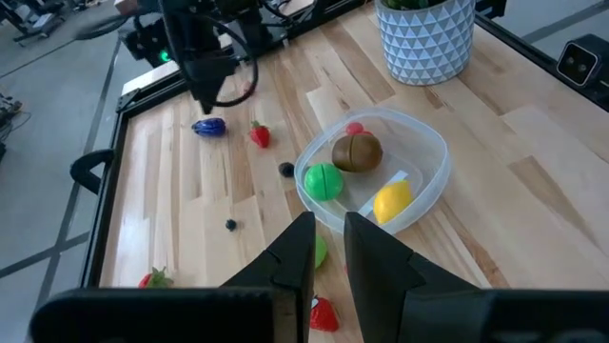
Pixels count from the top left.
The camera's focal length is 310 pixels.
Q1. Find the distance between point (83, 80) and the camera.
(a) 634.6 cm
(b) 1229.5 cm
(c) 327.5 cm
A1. (c)

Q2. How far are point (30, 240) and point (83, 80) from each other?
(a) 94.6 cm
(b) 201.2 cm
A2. (b)

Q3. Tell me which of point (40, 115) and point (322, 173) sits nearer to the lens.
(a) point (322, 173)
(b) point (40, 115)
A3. (a)

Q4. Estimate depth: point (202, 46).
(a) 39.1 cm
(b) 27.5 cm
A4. (a)

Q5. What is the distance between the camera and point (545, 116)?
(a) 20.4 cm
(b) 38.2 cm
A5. (b)

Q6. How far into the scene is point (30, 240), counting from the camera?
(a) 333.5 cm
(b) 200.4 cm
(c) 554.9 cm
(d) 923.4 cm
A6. (b)

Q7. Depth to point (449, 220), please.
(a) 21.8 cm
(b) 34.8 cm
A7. (b)

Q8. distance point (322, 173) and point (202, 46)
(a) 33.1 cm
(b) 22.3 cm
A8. (b)

